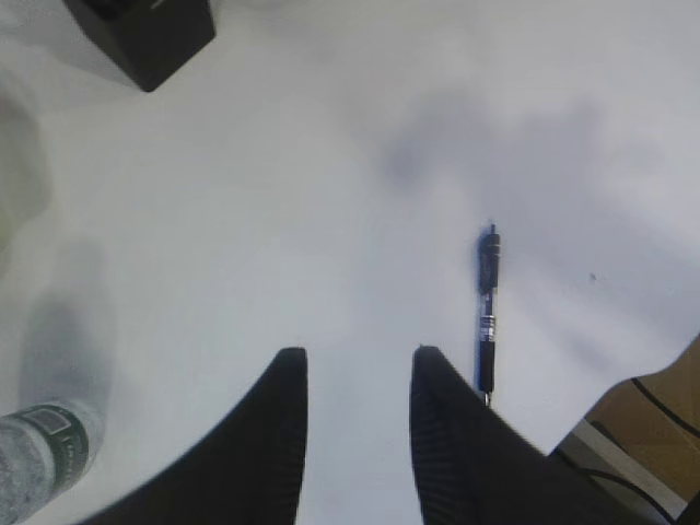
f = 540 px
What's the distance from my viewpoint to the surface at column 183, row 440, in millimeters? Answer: 390 mm.
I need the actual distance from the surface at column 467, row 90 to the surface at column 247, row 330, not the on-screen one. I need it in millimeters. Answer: 268 mm.
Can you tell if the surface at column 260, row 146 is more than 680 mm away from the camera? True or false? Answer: False.
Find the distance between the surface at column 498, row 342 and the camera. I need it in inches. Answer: 16.9 in.
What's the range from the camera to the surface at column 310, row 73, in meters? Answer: 0.442 m.
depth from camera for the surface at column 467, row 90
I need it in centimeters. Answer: 45.6 cm.
